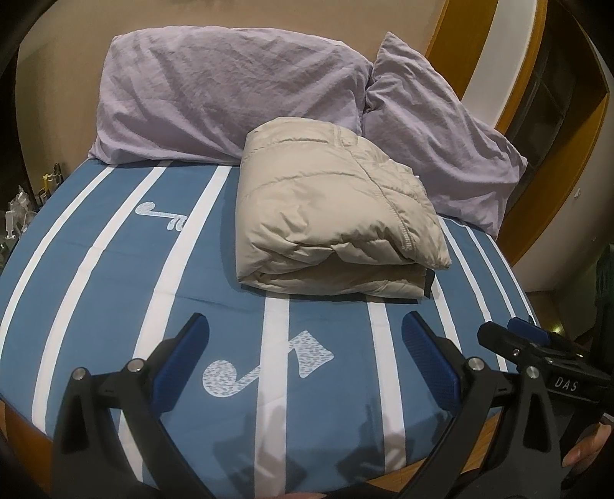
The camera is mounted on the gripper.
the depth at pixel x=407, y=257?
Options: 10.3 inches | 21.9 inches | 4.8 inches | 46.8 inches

10.3 inches

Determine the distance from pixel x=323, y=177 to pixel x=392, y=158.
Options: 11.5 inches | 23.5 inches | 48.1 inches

11.5 inches

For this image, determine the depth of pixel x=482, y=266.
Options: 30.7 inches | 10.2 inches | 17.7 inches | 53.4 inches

17.7 inches

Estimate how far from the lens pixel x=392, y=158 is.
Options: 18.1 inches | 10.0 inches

18.1 inches

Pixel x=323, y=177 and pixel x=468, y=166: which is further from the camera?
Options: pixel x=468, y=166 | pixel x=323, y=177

pixel x=468, y=166

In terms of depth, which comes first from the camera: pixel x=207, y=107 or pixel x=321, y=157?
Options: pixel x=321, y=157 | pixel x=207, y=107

pixel x=321, y=157

